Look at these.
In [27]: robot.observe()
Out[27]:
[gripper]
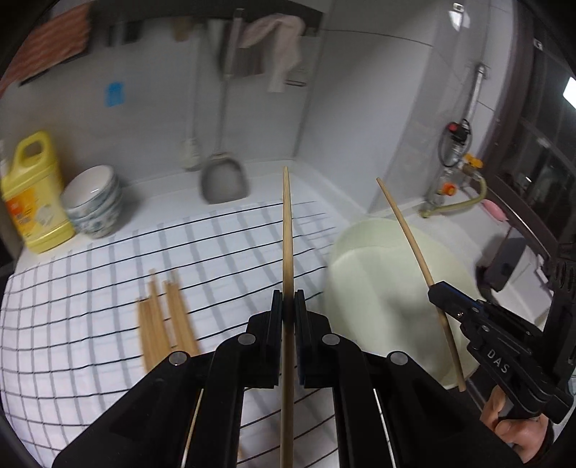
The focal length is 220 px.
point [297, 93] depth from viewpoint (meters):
0.43
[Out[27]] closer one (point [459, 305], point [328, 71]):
point [459, 305]
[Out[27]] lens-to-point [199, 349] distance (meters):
0.22
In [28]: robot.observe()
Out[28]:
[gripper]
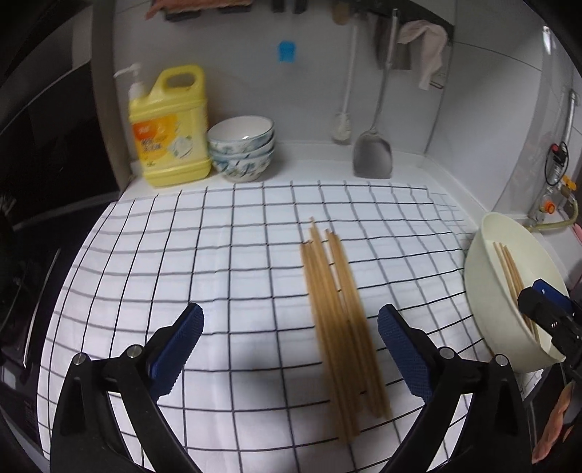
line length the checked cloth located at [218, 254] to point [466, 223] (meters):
0.47
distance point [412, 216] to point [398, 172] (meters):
0.18
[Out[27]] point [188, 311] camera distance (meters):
0.25
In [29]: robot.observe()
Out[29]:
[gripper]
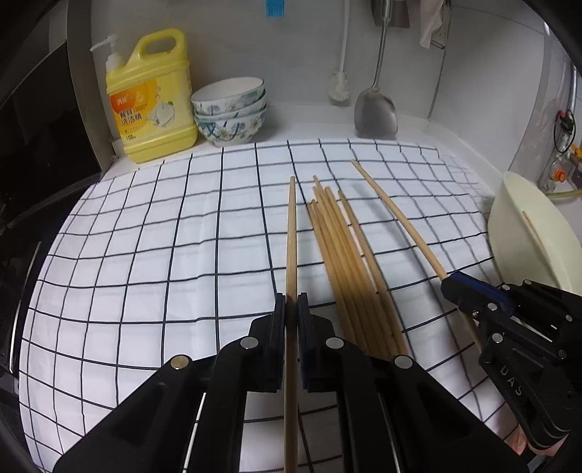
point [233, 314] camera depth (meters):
0.16
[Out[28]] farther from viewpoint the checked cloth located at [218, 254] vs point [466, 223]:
point [466, 223]
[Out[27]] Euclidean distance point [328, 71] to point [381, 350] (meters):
0.54
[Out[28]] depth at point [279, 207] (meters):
0.34
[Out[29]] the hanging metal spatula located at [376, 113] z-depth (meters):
0.32
